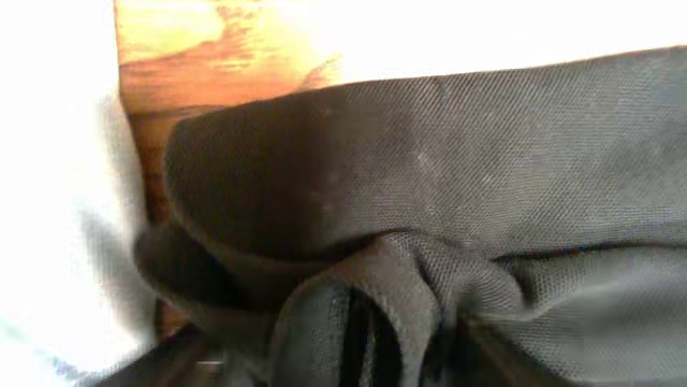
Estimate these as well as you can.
- How far do you reckon the surface at (x=107, y=174) is from the black fabric @ (x=431, y=162), in cm?
- Around 7.5cm
- How far do you reckon the surface at (x=644, y=310) is from the surface at (x=417, y=118), in cm?
- Around 8.5cm
- How far off is the surface at (x=434, y=83) from the surface at (x=615, y=71), in cm?
- Around 4.8cm
- Distance of the black fabric @ (x=431, y=162) from the lens, in cm?
- Around 8.6cm
